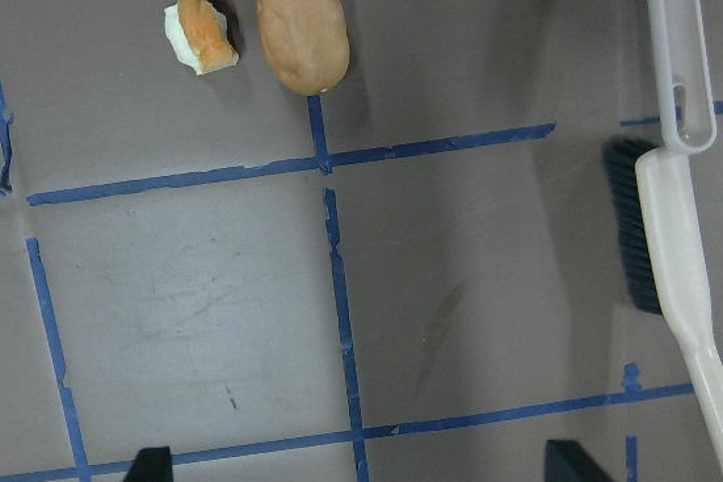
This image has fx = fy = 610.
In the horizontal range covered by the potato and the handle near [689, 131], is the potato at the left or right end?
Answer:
left
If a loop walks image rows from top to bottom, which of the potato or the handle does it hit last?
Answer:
the handle
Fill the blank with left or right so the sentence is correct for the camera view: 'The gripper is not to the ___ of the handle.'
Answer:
right
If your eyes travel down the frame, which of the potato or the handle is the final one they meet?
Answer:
the handle
